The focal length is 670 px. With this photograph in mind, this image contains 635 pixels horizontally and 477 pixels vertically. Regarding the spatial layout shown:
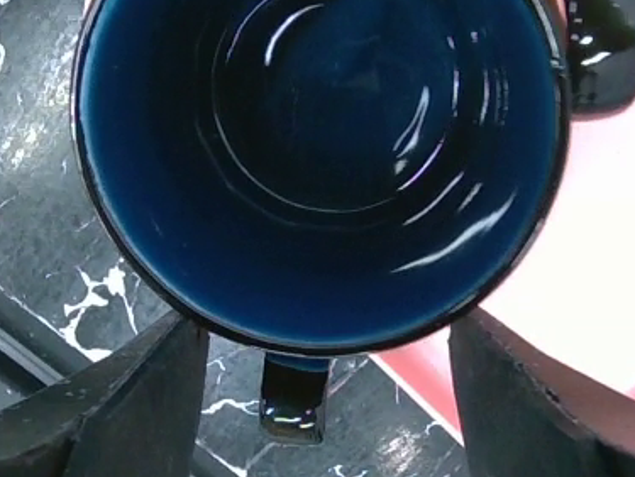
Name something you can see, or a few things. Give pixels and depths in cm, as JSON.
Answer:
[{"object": "dark blue mug", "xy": [320, 104], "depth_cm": 17.3}]

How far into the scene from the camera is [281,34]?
0.546 ft

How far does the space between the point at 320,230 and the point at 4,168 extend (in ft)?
0.38

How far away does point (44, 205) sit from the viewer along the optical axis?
219 millimetres

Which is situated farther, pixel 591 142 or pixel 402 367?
pixel 402 367

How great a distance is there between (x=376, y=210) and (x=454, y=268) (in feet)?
0.14

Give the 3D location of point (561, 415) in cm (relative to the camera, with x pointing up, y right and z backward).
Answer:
(-2.2, 3.1, -8.3)

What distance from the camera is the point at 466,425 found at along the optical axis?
13.1 cm

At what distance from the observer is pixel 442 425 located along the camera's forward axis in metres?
0.22

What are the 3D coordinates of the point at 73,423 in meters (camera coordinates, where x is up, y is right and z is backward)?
(-0.023, -0.030, -0.082)

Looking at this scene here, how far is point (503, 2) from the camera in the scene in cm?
11.4

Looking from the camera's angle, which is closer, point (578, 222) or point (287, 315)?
point (287, 315)

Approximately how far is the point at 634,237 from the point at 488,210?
99 mm

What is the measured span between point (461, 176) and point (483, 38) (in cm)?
3.2

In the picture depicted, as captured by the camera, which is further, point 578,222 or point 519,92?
point 578,222

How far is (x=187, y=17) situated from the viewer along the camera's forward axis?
0.14 m

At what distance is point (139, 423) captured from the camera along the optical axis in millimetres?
99

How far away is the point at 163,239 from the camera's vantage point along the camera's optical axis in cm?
13.4
